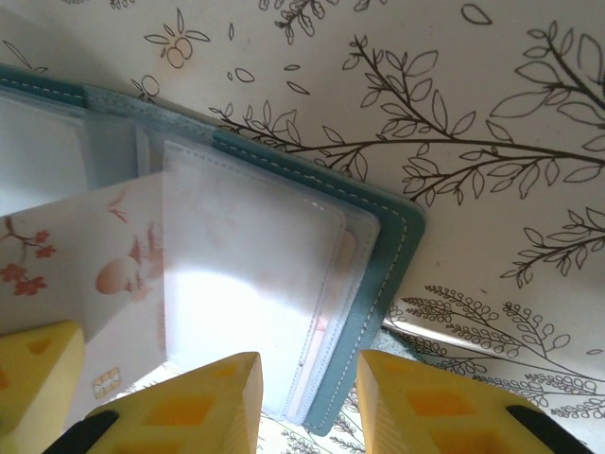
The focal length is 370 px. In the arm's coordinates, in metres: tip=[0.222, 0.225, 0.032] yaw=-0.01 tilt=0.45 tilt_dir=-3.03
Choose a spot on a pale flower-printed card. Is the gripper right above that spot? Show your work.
Pale flower-printed card: pixel (113, 274)
Spot straight below the gripper: (332, 327)
Offset right in the picture ≈ -0.058 m
Offset up in the picture ≈ 0.015 m
Picture right, in the arm's axes = (cos(yaw), sin(yaw)) = (cos(-0.01), sin(-0.01)) = (1.000, -0.010)
Picture up, in the arm's axes = (-sin(yaw), cos(yaw)) = (0.010, 1.000)
Move = offset right * picture right + offset up * picture up = -0.058 * (1.000, -0.010) + 0.015 * (0.010, 1.000) = (-0.058, 0.016) m
Goal = tip + move = (0.222, 0.225) + (-0.058, 0.016) = (0.164, 0.241) m
Distance to move = sqrt((-0.058)^2 + 0.016^2) = 0.060 m
Lined up (within 0.02 m)? 0.060 >= 0.02, so no
